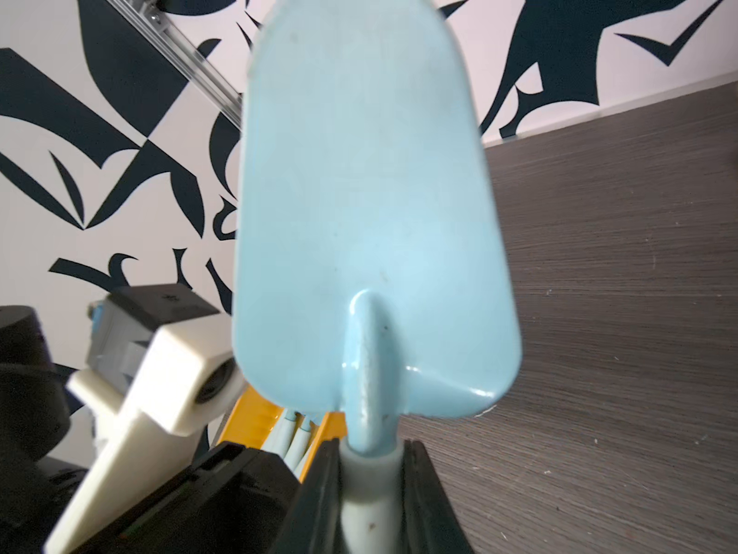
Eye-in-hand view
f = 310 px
Does the camera see the point at (681, 157) at a greater distance than the point at (444, 261)? True or false?
true
What's the distance to the point at (590, 145) from the camera position? (Unit: millimeters) Digits only.
349
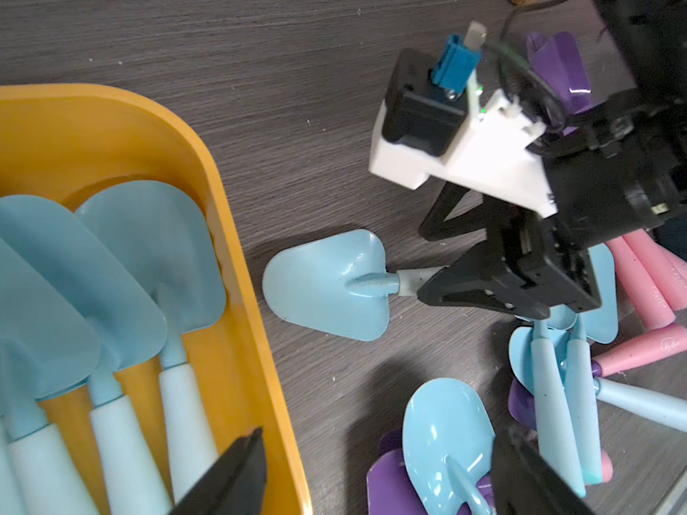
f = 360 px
Does the camera see the point at (261, 263) at a greater distance than the point at (448, 156)? True or false?
true
What's the distance to the point at (472, 510) from the camera position? (Unit: millimeters) Digits only.
235
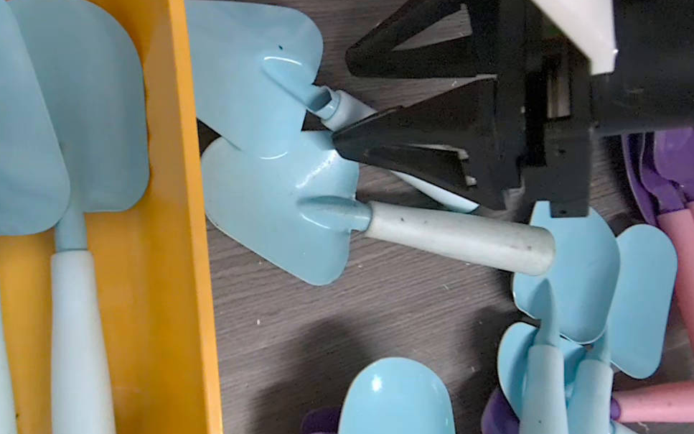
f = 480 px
Does the camera see the point at (98, 118) at a greater distance than the point at (517, 231)? True or false?
false
What's the distance to the point at (587, 382) from the camera position? (Unit: millimeters) Digits only.
317
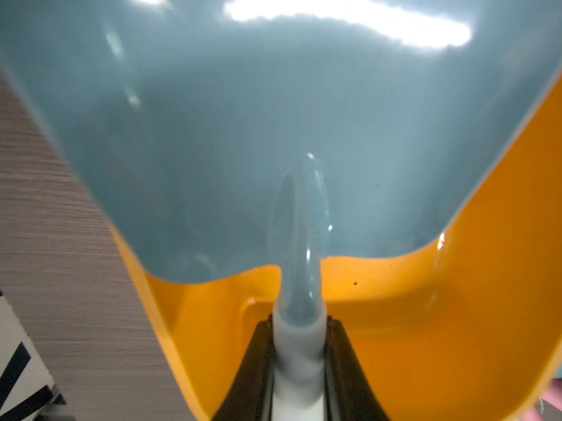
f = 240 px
Does the camera see the point at (511, 338) at a greater distance than the point at (561, 305)? True or false?
true
What's the distance to the point at (208, 385) from the camera position? (Unit: millimeters) Digits only.
117
